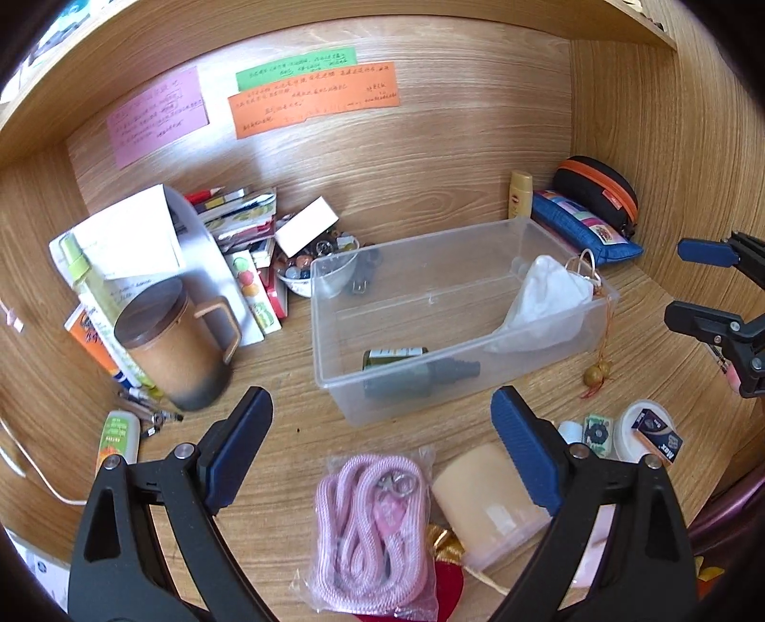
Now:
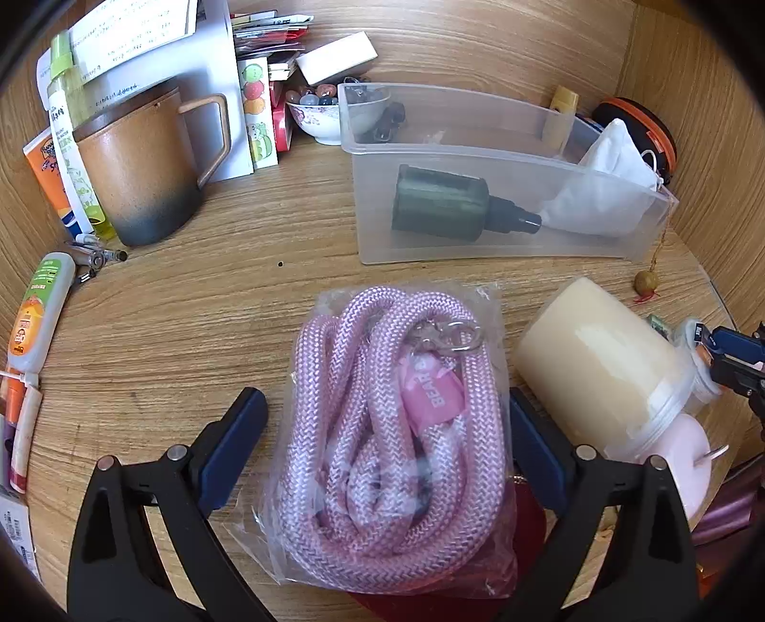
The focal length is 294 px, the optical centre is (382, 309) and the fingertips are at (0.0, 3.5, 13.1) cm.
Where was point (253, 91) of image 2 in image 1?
[246, 279]
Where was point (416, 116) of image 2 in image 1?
[387, 254]
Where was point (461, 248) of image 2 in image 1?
[420, 402]
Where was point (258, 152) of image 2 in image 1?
[264, 322]
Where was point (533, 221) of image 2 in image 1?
[473, 369]
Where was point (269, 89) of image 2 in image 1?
[258, 275]
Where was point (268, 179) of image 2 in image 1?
[276, 347]
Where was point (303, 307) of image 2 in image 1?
[318, 462]
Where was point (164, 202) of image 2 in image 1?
[204, 383]
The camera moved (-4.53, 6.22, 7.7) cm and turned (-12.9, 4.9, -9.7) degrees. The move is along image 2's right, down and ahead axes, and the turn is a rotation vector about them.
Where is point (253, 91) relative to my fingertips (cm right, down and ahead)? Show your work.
Same point in image 1: (246, 279)
Lens distortion: too large to triangulate
Estimated depth ≈ 17.6 cm
Right of the camera ≈ -10.7 cm
Down from the camera ≈ -18.0 cm
From the fingertips = (right, down, depth) - fingertips = (-10.7, -18.0, 17.6) - (0.0, 3.5, 13.1) = (-10.7, -21.5, 4.5) cm
Would closing now pinch that exact spot? no
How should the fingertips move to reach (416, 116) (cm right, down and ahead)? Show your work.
Same point in image 1: (387, 254)
Lens distortion: too large to triangulate
Estimated depth ≈ 23.0 cm
Right of the camera ≈ 3.1 cm
Down from the camera ≈ -17.9 cm
From the fingertips = (right, down, depth) - fingertips = (3.1, -17.9, 23.0) - (0.0, 3.5, 13.1) = (3.1, -21.4, 9.9) cm
Would closing now pinch that exact spot? no
